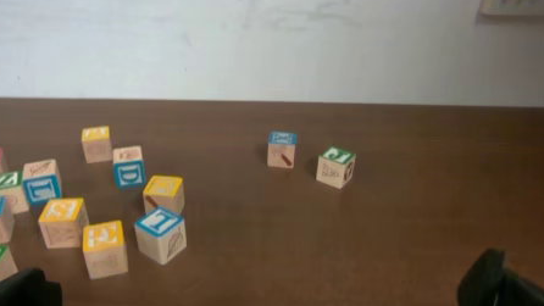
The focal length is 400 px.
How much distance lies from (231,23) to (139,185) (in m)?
0.286

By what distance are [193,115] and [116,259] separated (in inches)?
12.18

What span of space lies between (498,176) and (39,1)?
0.649 metres

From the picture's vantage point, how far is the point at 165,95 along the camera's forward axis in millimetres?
626

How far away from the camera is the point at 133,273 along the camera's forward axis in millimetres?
315

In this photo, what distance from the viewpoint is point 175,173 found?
1.459 feet

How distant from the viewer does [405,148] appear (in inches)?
20.61

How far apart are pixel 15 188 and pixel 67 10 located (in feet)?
1.025

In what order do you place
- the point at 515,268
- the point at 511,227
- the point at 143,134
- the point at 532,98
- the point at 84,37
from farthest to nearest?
1. the point at 532,98
2. the point at 84,37
3. the point at 143,134
4. the point at 511,227
5. the point at 515,268

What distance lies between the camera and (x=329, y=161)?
0.429 metres

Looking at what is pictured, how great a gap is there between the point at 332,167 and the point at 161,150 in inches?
8.30

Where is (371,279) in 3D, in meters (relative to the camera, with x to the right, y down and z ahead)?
(0.079, 0.103, 0.328)

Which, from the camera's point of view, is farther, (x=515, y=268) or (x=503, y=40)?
(x=503, y=40)

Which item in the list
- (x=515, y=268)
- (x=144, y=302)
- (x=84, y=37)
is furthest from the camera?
(x=84, y=37)

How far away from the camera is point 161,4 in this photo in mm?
556

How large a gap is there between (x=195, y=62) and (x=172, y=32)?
0.186ft

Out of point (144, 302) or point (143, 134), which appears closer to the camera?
point (144, 302)

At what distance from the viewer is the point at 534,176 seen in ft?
1.577

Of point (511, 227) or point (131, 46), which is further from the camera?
point (131, 46)

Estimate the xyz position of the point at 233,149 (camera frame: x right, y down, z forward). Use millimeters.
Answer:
(-50, -5, 499)

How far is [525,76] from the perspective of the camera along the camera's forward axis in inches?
25.10

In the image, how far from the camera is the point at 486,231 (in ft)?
1.278

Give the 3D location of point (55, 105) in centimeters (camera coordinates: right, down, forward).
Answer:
(-33.8, -7.4, 58.9)
